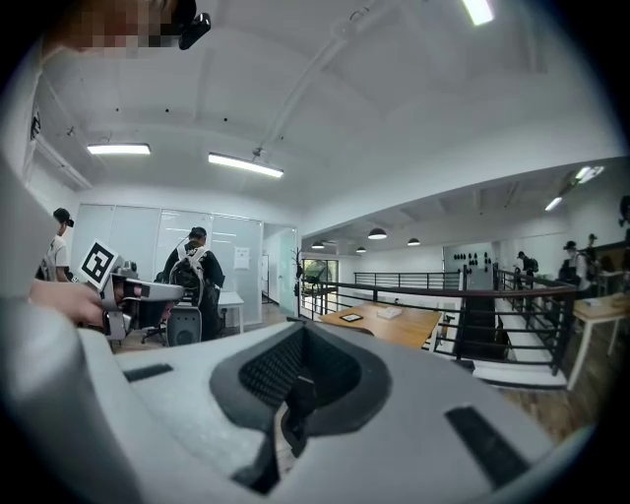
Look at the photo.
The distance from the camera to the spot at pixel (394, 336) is 1.0m.
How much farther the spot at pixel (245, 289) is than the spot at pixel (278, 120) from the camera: 1.1m.
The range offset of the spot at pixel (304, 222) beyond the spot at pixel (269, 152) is 1.3m.
